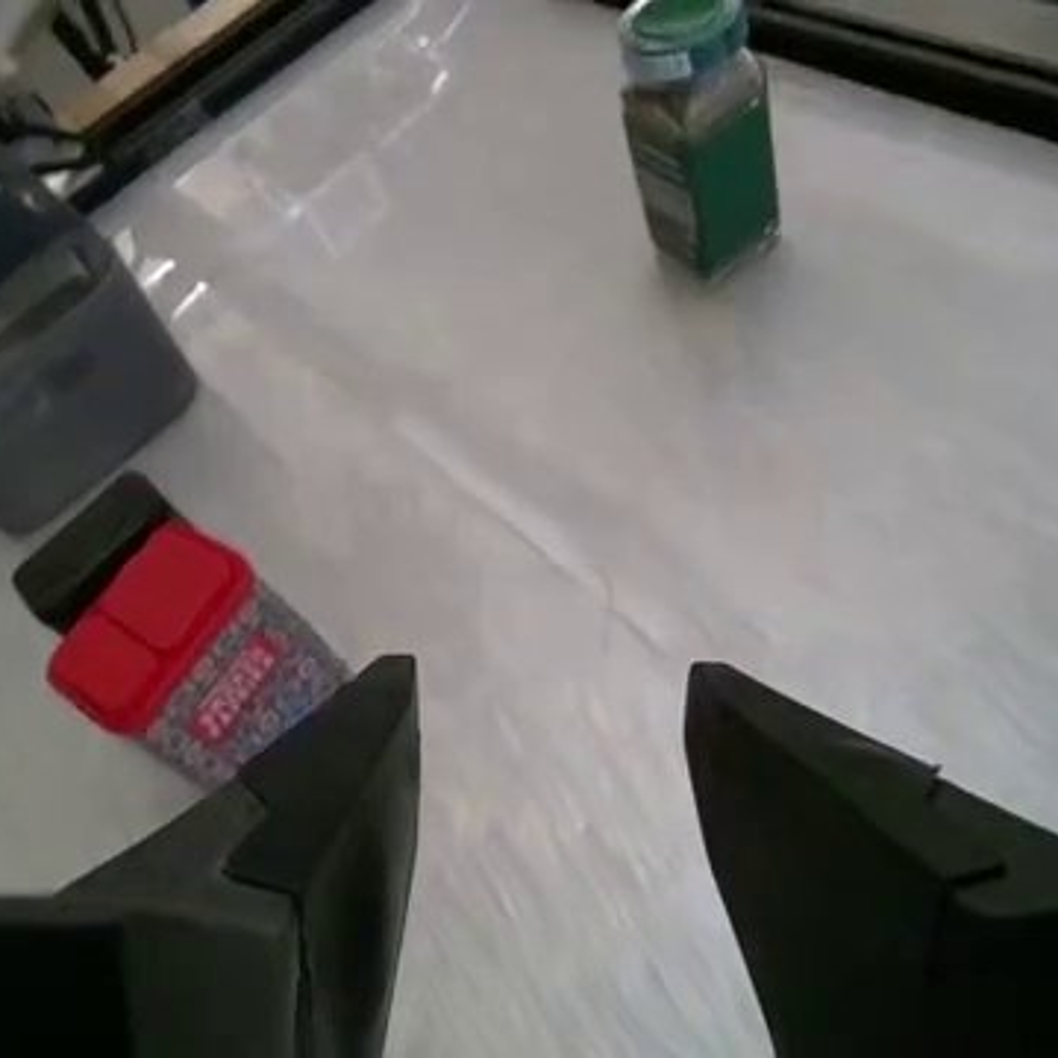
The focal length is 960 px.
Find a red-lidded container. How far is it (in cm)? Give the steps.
Pixel: (195, 665)
Endpoints: (132, 737), (265, 588)
Size in pixels = sqrt((265 - 132)^2 + (737 - 588)^2) = 200 px
Real size ≈ 6.1 cm
Distance = focal length * real size / size in pixels = 960 * 6.1 / 200 = 29.3 cm
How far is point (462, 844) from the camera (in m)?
0.310
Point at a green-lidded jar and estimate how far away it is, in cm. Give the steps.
Pixel: (697, 119)
Endpoints: (629, 144), (767, 129)
Size in pixels = sqrt((767 - 629)^2 + (144 - 129)^2) = 139 px
Real size ≈ 5.5 cm
Distance = focal length * real size / size in pixels = 960 * 5.5 / 139 = 38.0 cm
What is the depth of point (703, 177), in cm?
38.3
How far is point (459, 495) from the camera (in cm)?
40.0
